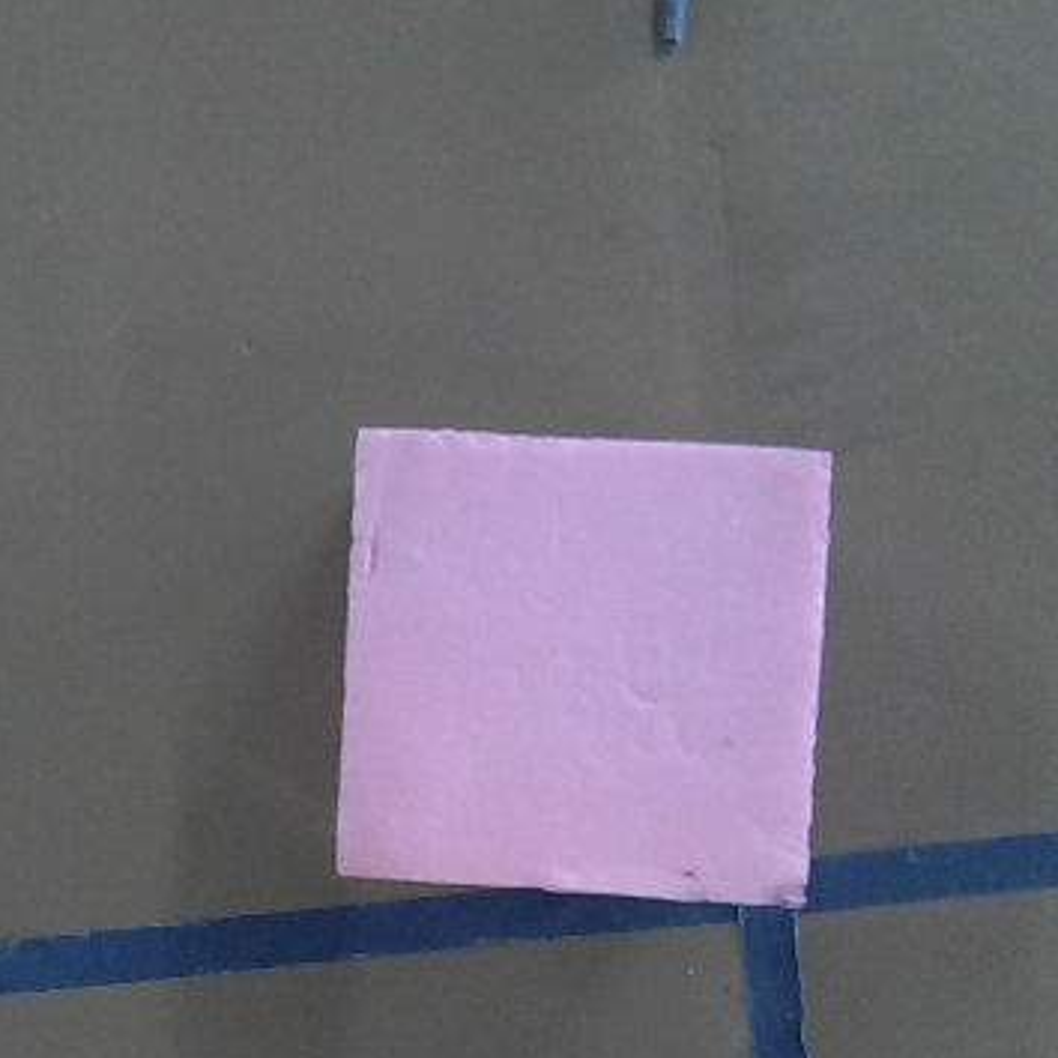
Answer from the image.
**Edge to edge, how wide is the pink block at 587,644, in cm? Leave out the unit.**
6.1

**For this image, determine the depth of the pink block at 587,644. Use cm. Leave out the unit.**
18.0

